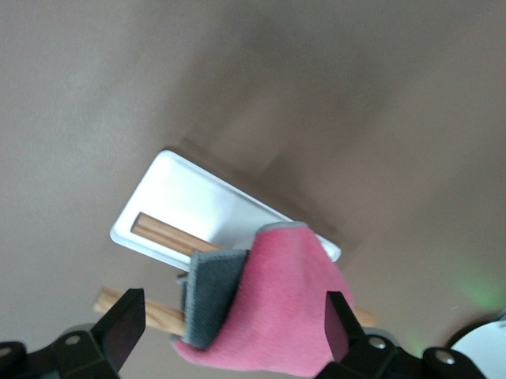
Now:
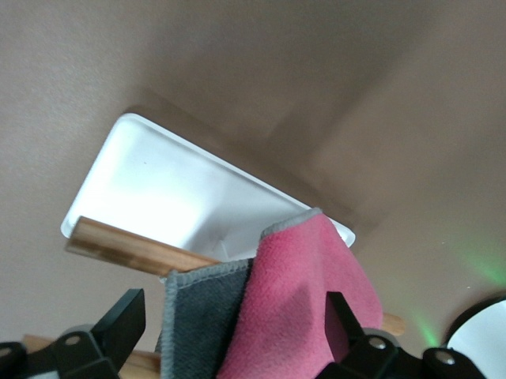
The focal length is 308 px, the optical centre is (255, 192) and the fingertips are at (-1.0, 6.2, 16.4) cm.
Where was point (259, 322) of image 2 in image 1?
[252, 290]
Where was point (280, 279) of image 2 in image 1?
[267, 262]
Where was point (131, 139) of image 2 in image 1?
[166, 169]
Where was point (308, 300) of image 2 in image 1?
[289, 280]
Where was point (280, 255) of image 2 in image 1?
[268, 246]
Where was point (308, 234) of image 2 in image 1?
[291, 236]
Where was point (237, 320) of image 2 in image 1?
[237, 289]
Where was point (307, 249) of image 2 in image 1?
[289, 245]
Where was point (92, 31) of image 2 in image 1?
[145, 97]
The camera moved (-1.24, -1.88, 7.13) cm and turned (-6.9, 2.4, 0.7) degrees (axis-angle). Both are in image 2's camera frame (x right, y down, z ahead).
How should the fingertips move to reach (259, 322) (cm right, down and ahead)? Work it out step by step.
In image 1: (252, 290)
Lens distortion: small
Without the rotation = (252, 290) rotated by (6.9, -2.4, -0.7) degrees = (240, 251)
Disparity in y = 251 − 322 = -71 px
Pixels from centre = 251 − 192 = 59 px
Depth = (focal length × move down − pixels from centre × move ahead) ÷ disparity = (308 × (-1.88) − 59 × 7.13) ÷ (-71) = (-579.04 − 420.67) ÷ (-71) = -999.71 ÷ (-71) = 14.1 cm
Right of the camera = (x − centre x) × depth ÷ focal length = (259 − 255) × 14.1 ÷ 308 = 0.2 cm
Down from the camera = (y − centre y) × depth ÷ focal length = (322 − 192) × 14.1 ÷ 308 = 6.0 cm
Offset = (right, down, depth) − fingertips = (0.2, 6.0, 14.1) − (-1.0, 6.2, 16.4) = (1.2, -0.2, -2.3) cm
Is that point where the fingertips would close? yes
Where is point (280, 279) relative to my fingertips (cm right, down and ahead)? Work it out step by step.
In image 1: (267, 262)
Lens distortion: small
Without the rotation = (267, 262) rotated by (6.9, -2.4, -0.7) degrees = (255, 224)
Disparity in y = 224 − 279 = -55 px
Pixels from centre = 224 − 192 = 32 px
Depth = (focal length × move down − pixels from centre × move ahead) ÷ disparity = (308 × (-1.88) − 32 × 7.13) ÷ (-55) = (-579.04 − 228.16) ÷ (-55) = -807.2 ÷ (-55) = 14.7 cm
Right of the camera = (x − centre x) × depth ÷ focal length = (280 − 255) × 14.7 ÷ 308 = 1.2 cm
Down from the camera = (y − centre y) × depth ÷ focal length = (279 − 192) × 14.7 ÷ 308 = 4.2 cm
Offset = (right, down, depth) − fingertips = (1.2, 4.2, 14.7) − (-1.0, 6.2, 16.4) = (2.2, -2.0, -1.7) cm
Is that point where the fingertips would close? no
